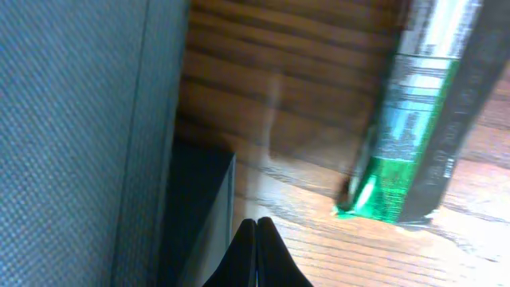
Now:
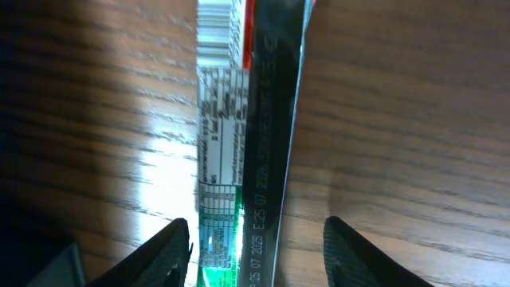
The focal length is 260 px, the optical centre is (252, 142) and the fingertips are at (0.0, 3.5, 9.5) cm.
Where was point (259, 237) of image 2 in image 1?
[458, 125]
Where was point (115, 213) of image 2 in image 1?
[268, 116]
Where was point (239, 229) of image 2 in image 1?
[437, 114]
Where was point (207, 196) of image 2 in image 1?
[413, 72]
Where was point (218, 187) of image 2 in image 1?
[431, 61]
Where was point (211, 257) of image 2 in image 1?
[395, 147]
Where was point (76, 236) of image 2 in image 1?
[232, 145]
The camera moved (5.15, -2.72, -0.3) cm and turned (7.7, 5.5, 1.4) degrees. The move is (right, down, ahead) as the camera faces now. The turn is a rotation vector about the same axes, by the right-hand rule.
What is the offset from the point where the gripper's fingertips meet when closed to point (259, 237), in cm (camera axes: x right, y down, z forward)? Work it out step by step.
Same point in image 1: (458, 125)
Lens distortion: small
With the camera's turn undone = (458, 125) rotated by (-7.7, -5.5, -1.4) degrees = (420, 156)
Disparity in x = 420 - 259 = 161 px
Pixels from centre = 420 - 252 = 168 px
Depth = (focal length * move right - pixels from centre * move ahead) / disparity = (260 * 5.15 - 168 * (-0.3)) / 161 = (1339 - (-50.4)) / 161 = 1389.4 / 161 = 8.6 cm
Right of the camera = (x - centre x) * depth / focal length = (259 - 252) * 8.6 / 260 = 0.2 cm
Down from the camera = (y - centre y) * depth / focal length = (237 - 142) * 8.6 / 260 = 3.1 cm
From the fingertips = (right, down, depth) - fingertips = (0.2, 3.1, 8.6) - (0.0, 3.5, 9.5) = (0.2, -0.4, -0.9) cm
If I closed now, would that point be between the fingertips? yes
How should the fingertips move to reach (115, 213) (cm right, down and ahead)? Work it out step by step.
Same point in image 1: (268, 116)
Lens distortion: small
With the camera's turn undone = (268, 116) rotated by (-7.7, -5.5, -1.4) degrees = (243, 151)
Disparity in x = 243 - 115 = 128 px
Pixels from centre = 243 - 252 = -9 px
Depth = (focal length * move right - pixels from centre * move ahead) / disparity = (260 * 5.15 - (-9) * (-0.3)) / 128 = (1339 - 2.7) / 128 = 1336.3 / 128 = 10.4 cm
Right of the camera = (x - centre x) * depth / focal length = (115 - 252) * 10.4 / 260 = -5.5 cm
Down from the camera = (y - centre y) * depth / focal length = (213 - 142) * 10.4 / 260 = 2.8 cm
From the fingertips = (right, down, depth) - fingertips = (-5.5, 2.8, 10.4) - (0.0, 3.5, 9.5) = (-5.5, -0.7, 0.9) cm
If I closed now, would that point be between the fingertips? no
